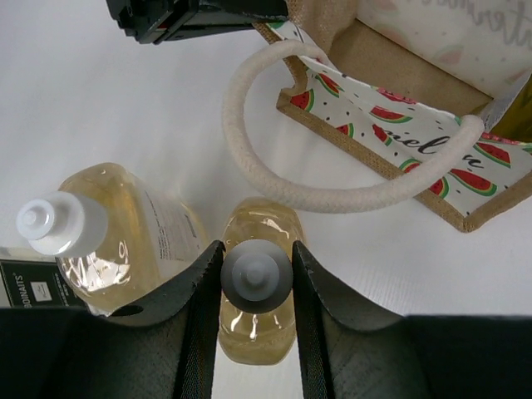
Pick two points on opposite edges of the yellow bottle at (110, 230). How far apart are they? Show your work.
True size ≈ 7.4 cm
Edge pixels: (63, 275), (153, 191)
Size in pixels = sqrt((153 - 63)^2 + (275 - 191)^2) = 123 px
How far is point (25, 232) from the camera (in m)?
0.138
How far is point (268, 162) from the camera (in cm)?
33.1
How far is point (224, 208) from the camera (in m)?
0.325
